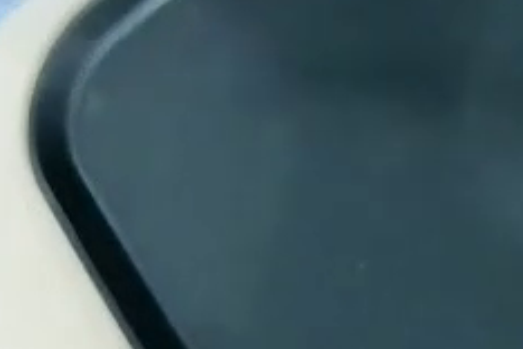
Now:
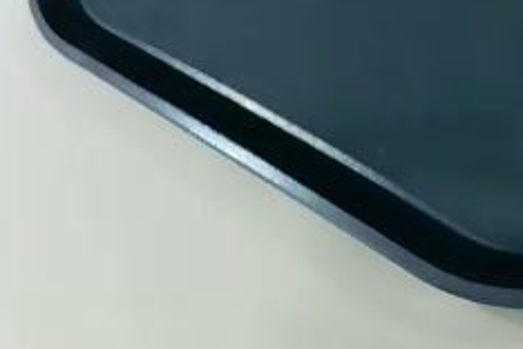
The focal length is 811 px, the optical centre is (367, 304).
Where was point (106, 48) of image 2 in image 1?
[73, 209]
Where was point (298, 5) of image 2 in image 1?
[233, 262]
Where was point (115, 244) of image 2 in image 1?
out of view
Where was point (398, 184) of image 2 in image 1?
out of view
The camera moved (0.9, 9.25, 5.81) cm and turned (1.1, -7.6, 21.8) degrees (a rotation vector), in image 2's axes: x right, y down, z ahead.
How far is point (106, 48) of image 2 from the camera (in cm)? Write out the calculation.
Same point in image 1: (73, 209)
Lens distortion: too large to triangulate
Estimated depth ~ 25.4 cm
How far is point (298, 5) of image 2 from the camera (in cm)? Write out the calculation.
Same point in image 1: (233, 262)
Lens distortion: too large to triangulate
Estimated depth ~ 23.3 cm
